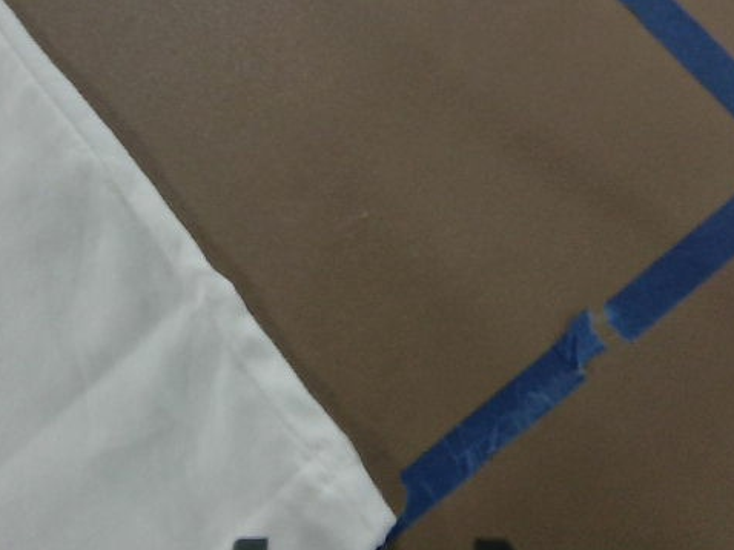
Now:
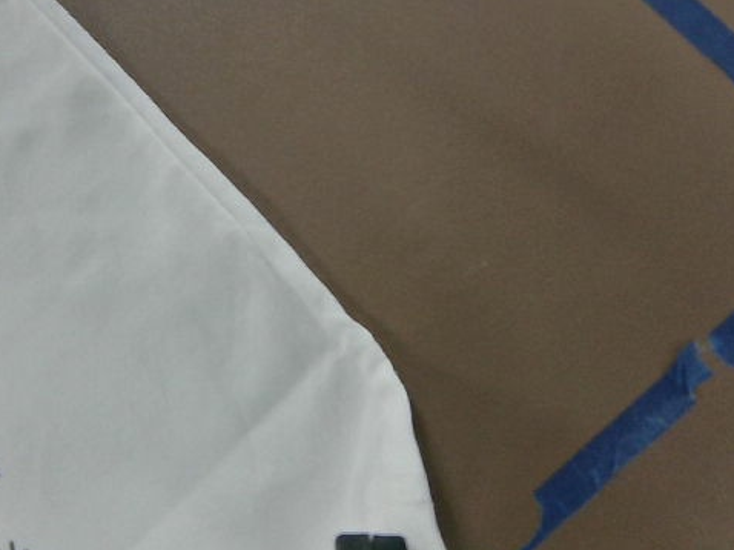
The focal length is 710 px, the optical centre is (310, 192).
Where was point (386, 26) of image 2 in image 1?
out of view
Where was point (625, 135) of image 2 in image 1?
[529, 81]
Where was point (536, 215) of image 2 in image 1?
[426, 163]
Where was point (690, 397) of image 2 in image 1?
[579, 372]
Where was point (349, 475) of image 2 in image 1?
[192, 443]
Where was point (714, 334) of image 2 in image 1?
[611, 303]
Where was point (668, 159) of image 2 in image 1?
[574, 108]
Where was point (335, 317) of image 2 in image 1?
[193, 264]
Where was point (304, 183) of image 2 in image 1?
[175, 115]
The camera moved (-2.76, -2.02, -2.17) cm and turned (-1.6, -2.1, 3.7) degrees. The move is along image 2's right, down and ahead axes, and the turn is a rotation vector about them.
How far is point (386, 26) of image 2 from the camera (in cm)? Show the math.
In image 1: out of view, so can't triangulate
Depth: about 20.6 cm
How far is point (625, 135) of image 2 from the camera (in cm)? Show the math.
In image 1: (529, 81)
Lens distortion: small
Without the rotation = (529, 81) rotated by (1.6, 2.1, -3.7) degrees = (551, 44)
Disparity in y = 44 - 135 = -91 px
Pixels from centre = 44 - 192 = -148 px
Depth = (focal length * move down - pixels from centre * move ahead) / disparity = (710 * (-2.02) - (-148) * (-2.17)) / (-91) = (-1434.2 - 321.16) / (-91) = -1755.36 / (-91) = 19.3 cm
